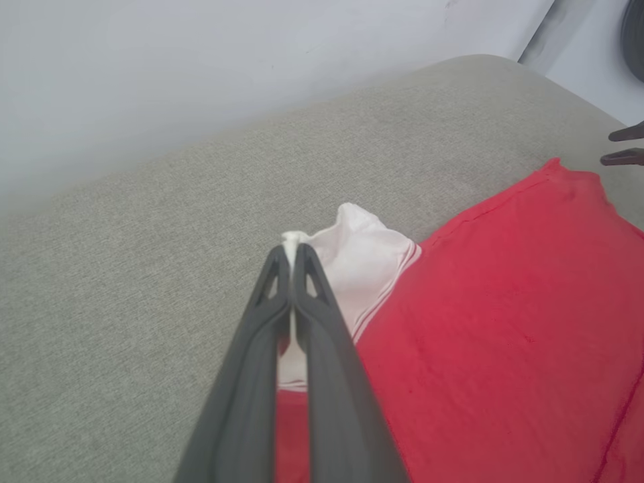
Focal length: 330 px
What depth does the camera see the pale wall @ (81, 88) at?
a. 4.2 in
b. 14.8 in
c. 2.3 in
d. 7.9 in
b. 14.8 in
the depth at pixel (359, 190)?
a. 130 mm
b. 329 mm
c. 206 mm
b. 329 mm
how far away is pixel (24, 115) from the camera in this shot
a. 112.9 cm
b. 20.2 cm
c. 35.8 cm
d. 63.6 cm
c. 35.8 cm
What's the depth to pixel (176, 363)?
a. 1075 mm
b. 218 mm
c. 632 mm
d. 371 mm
b. 218 mm
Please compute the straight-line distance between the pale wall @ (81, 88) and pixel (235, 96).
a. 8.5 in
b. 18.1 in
a. 8.5 in
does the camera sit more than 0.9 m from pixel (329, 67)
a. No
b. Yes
a. No
